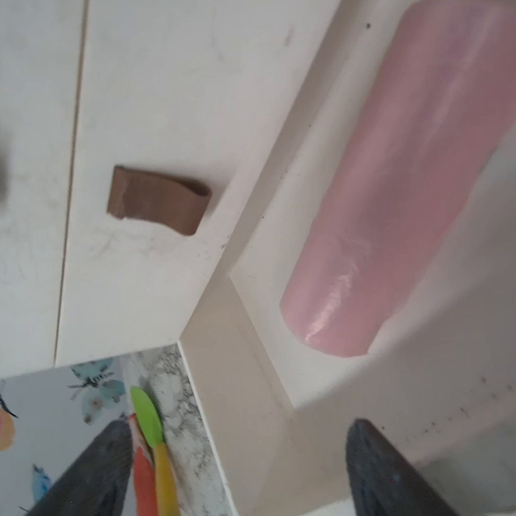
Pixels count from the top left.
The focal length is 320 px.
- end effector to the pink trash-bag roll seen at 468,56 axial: 5.2 cm
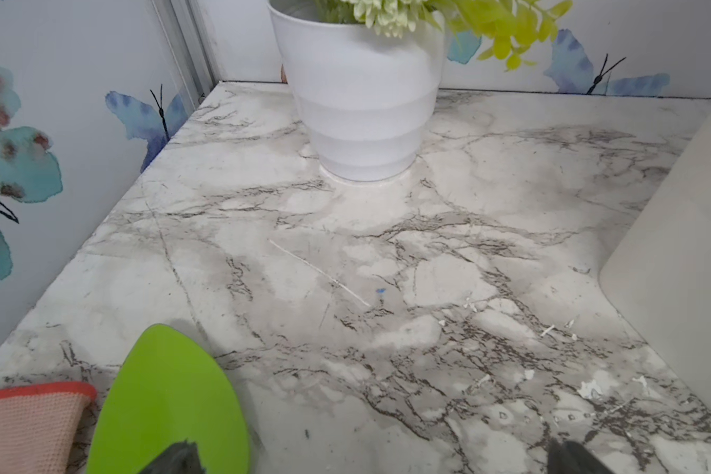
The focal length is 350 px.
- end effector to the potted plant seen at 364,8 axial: 14.3 cm
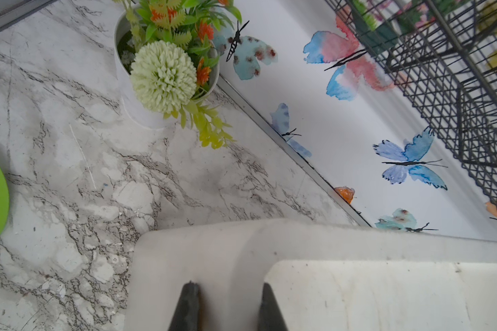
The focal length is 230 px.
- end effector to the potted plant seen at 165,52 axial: 16.8 cm
